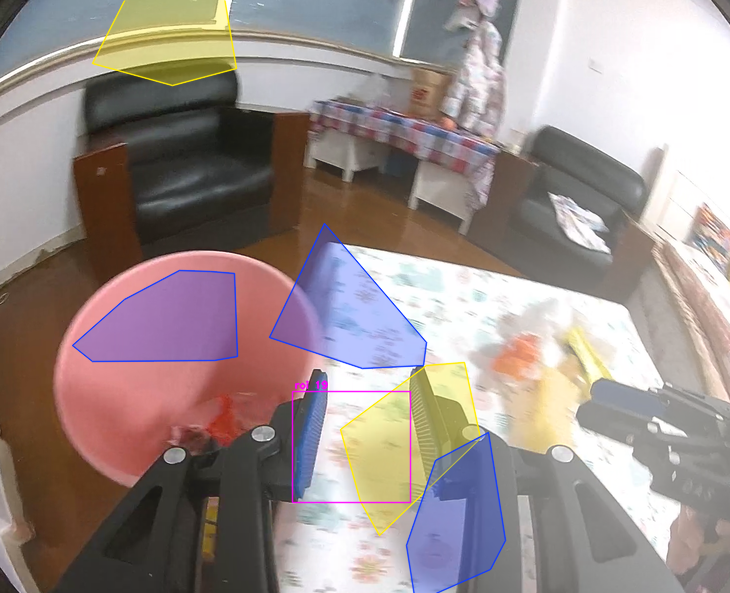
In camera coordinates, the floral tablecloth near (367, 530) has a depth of 14.8 centimeters.
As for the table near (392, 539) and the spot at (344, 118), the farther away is the spot at (344, 118).
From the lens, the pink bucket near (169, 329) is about 27.6 centimeters away.
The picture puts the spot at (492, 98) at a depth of 149.1 centimeters.
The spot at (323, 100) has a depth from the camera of 181.4 centimeters.
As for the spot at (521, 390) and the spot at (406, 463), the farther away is the spot at (521, 390).
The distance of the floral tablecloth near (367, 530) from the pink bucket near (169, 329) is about 27.1 centimeters.
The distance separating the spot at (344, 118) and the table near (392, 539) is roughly 202.2 centimeters.
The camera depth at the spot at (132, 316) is 23.5 centimeters.
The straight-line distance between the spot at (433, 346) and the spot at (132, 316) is 30.0 centimeters.
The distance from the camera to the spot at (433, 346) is 28.2 centimeters.
